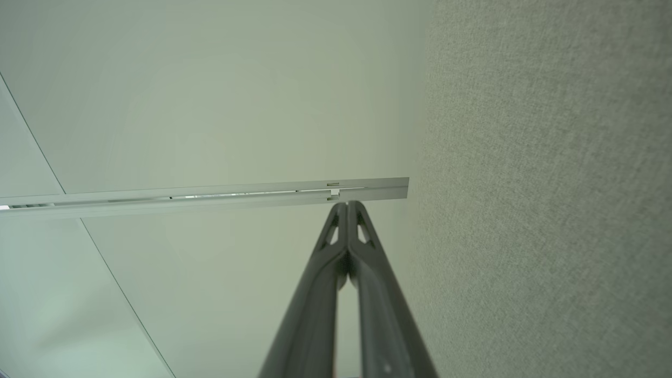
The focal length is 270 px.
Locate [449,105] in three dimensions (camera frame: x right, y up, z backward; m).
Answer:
(0.115, 0.085, -0.269)

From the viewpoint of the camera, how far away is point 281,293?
0.92 meters

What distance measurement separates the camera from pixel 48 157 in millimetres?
675

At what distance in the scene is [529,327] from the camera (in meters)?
0.17

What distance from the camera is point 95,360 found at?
98.2 cm

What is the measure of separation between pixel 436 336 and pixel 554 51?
29.9cm

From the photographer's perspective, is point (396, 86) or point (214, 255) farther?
point (214, 255)

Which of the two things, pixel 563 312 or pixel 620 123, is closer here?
pixel 620 123

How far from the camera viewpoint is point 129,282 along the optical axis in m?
0.84

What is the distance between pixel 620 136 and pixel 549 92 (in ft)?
0.16

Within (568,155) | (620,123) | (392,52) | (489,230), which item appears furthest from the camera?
(392,52)

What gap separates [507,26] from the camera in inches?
7.00

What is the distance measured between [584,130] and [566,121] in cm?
1.2

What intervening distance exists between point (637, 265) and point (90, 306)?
4.108 ft

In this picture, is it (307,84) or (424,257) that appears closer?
(424,257)

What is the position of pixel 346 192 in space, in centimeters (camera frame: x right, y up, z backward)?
(3.1, -1.0, -77.2)

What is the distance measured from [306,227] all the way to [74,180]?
0.65 m

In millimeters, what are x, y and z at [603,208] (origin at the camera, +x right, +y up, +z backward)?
(124, -9, -119)

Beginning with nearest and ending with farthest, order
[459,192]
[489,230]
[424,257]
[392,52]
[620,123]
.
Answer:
[620,123]
[489,230]
[459,192]
[424,257]
[392,52]

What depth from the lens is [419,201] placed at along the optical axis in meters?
0.36

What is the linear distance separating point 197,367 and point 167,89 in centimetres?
107.7

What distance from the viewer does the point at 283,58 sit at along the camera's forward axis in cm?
60.6

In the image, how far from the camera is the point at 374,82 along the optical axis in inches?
25.09
